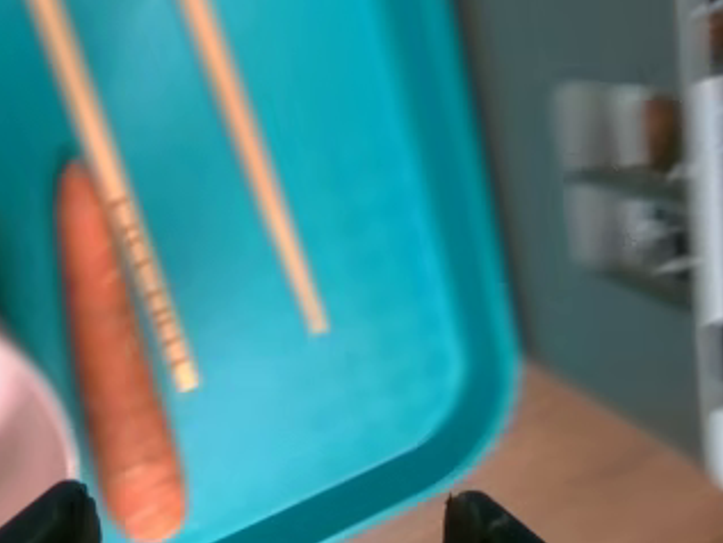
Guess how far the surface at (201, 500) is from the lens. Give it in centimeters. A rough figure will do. Somewhere near 28 cm.
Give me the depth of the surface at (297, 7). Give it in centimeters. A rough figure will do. About 23 cm from the camera.
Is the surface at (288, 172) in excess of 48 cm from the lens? nope
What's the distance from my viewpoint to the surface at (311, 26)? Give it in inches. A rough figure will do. Roughly 9 in.
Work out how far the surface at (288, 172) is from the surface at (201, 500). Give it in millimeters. I get 128 mm.
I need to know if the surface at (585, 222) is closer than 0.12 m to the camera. nope
